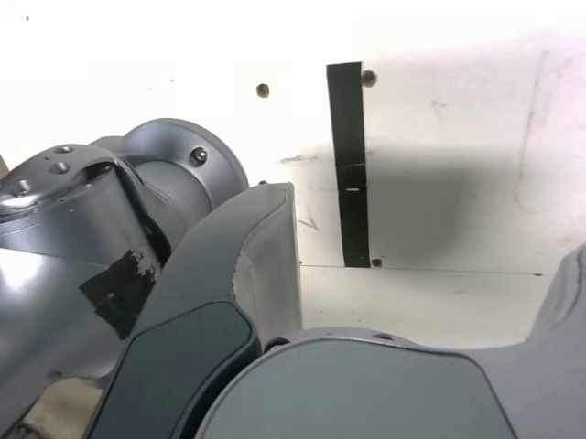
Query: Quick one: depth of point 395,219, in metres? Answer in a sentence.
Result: The depth of point 395,219 is 0.251 m.
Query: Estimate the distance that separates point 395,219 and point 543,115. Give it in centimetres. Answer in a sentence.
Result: The direct distance between point 395,219 and point 543,115 works out to 10.3 cm.
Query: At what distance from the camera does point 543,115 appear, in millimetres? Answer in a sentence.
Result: The estimated depth of point 543,115 from the camera is 196 mm.
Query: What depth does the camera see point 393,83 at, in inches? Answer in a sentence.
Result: The range from the camera to point 393,83 is 8.0 in.
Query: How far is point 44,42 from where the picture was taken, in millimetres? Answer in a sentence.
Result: Seen from the camera, point 44,42 lies at a depth of 234 mm.
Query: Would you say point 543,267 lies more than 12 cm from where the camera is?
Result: yes
